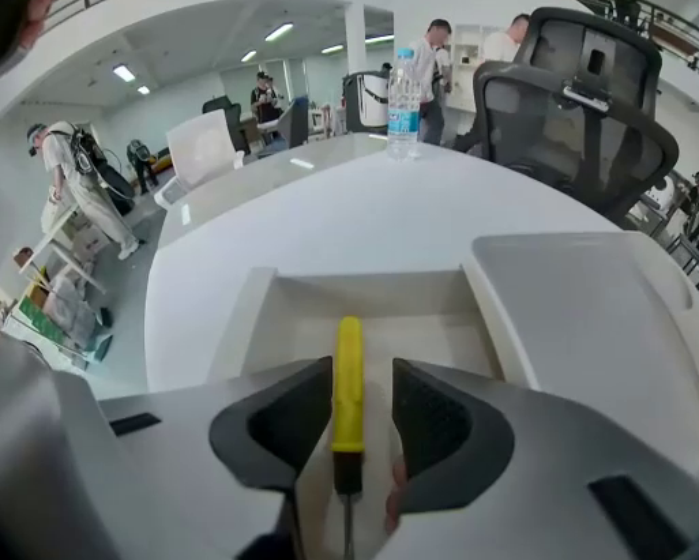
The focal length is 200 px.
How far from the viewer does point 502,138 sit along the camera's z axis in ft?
1.352

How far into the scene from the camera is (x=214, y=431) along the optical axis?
47mm

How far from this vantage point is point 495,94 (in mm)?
310

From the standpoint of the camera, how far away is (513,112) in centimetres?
32.0

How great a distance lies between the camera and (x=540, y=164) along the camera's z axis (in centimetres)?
38.9

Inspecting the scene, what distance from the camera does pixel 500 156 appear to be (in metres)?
0.468

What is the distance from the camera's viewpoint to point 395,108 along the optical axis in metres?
0.328
